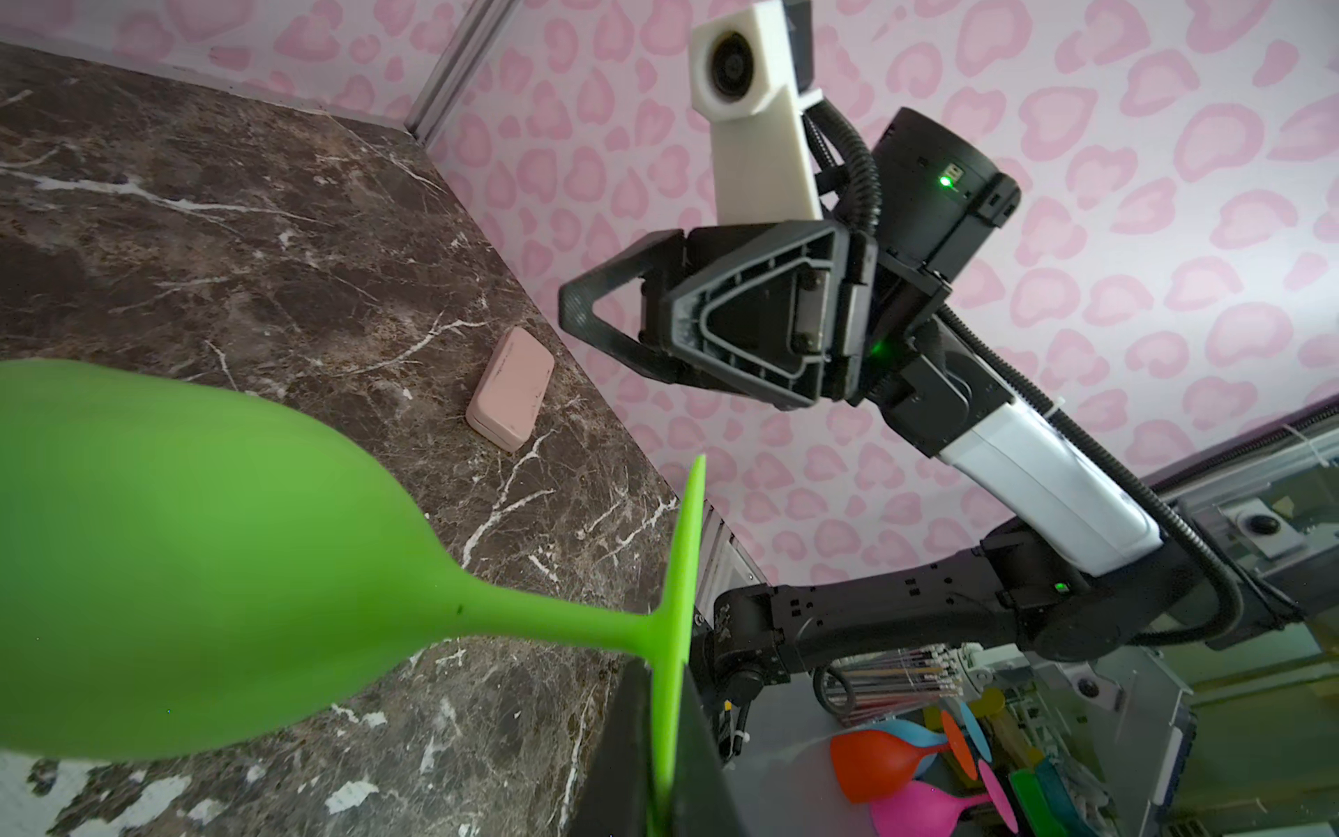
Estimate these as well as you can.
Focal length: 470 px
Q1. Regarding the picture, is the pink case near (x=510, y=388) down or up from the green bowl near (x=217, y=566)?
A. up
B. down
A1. A

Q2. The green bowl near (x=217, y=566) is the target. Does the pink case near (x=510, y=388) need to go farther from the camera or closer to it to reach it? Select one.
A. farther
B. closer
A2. B

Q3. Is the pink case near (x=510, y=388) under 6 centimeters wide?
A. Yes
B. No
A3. B

